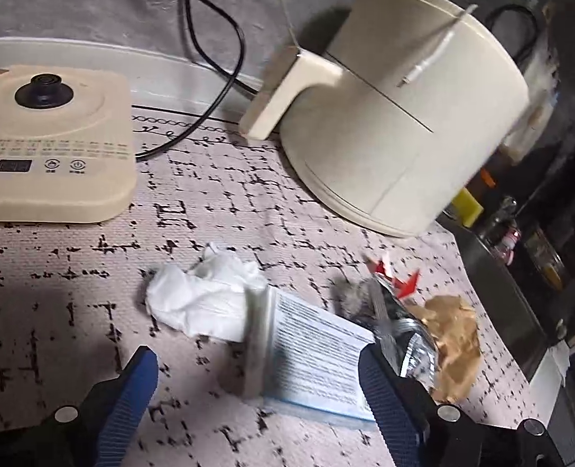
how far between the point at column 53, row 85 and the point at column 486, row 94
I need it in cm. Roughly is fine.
38 centimetres.
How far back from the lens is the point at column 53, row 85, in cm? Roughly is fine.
20 centimetres.
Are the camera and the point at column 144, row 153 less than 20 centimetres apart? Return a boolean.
False
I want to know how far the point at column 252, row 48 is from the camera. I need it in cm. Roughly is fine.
37 centimetres.
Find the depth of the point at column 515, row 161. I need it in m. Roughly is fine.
0.67 metres.
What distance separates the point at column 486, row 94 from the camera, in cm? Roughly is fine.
24 centimetres.
